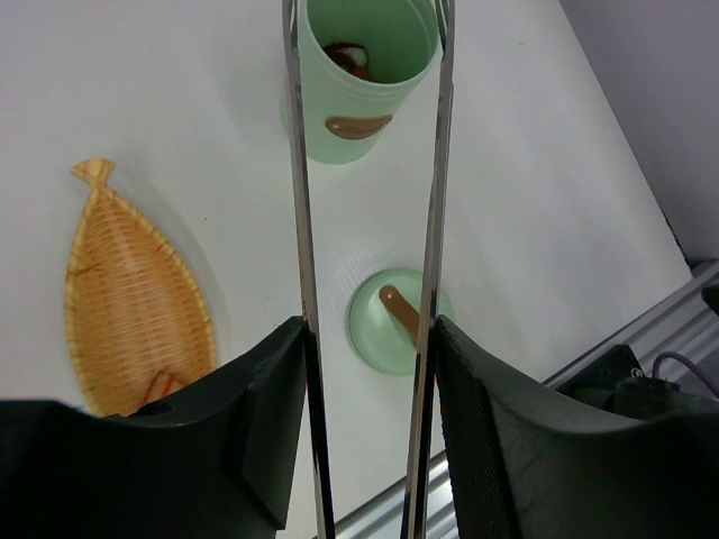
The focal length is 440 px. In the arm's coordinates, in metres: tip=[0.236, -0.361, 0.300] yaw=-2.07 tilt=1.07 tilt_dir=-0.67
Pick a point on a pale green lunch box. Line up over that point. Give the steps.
Pale green lunch box: at (366, 112)
Where the gripper would land: (283, 339)
Error right in the image: about 0.048 m
Error up in the image: about 0.174 m
Image right, in the arm's axes = (cos(yaw), sin(yaw)) = (cos(-2.07), sin(-2.07)) = (-0.479, -0.878)
Image up, in the arm's axes = (-sin(yaw), cos(yaw)) = (0.878, -0.479)
Move = error right * image right + error up * image up = 0.048 * (-0.479, -0.878) + 0.174 * (0.878, -0.479) = (0.130, -0.125) m
New position = tip + move = (0.236, -0.361) + (0.130, -0.125) = (0.366, -0.486) m
Distance to move = sqrt(0.130^2 + (-0.125)^2) = 0.180 m
Lined up already (within 0.02 m)? 0.180 >= 0.02, so no
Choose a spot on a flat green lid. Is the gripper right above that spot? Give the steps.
Flat green lid: at (393, 320)
Where the gripper would land: (283, 339)
Error right in the image: about 0.102 m
Error up in the image: about 0.018 m
Image right, in the arm's axes = (cos(yaw), sin(yaw)) = (cos(-2.07), sin(-2.07)) = (-0.479, -0.878)
Image up, in the arm's axes = (-sin(yaw), cos(yaw)) = (0.878, -0.479)
Move = error right * image right + error up * image up = 0.102 * (-0.479, -0.878) + 0.018 * (0.878, -0.479) = (-0.033, -0.098) m
New position = tip + move = (0.236, -0.361) + (-0.033, -0.098) = (0.203, -0.459) m
Distance to move = sqrt((-0.033)^2 + (-0.098)^2) = 0.103 m
Lined up (within 0.02 m)? 0.103 >= 0.02, so no
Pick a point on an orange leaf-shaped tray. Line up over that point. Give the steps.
Orange leaf-shaped tray: at (128, 303)
Where the gripper would land: (283, 339)
Error right in the image: about -0.134 m
Error up in the image: about 0.029 m
Image right, in the arm's axes = (cos(yaw), sin(yaw)) = (cos(-2.07), sin(-2.07)) = (-0.479, -0.878)
Image up, in the arm's axes = (-sin(yaw), cos(yaw)) = (0.878, -0.479)
Move = error right * image right + error up * image up = -0.134 * (-0.479, -0.878) + 0.029 * (0.878, -0.479) = (0.090, 0.104) m
New position = tip + move = (0.236, -0.361) + (0.090, 0.104) = (0.326, -0.257) m
Distance to move = sqrt(0.090^2 + 0.104^2) = 0.138 m
Lined up already (within 0.02 m)? 0.138 >= 0.02, so no
